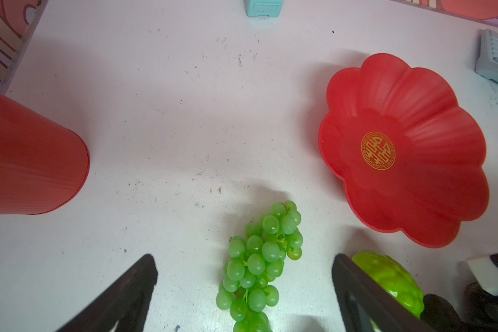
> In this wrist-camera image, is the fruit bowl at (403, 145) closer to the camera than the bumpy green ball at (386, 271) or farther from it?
farther
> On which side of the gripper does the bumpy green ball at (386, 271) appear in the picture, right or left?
right
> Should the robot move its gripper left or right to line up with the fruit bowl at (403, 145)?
right
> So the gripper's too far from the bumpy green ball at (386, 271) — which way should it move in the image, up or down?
down
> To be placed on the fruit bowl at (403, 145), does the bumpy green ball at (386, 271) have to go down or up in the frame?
up
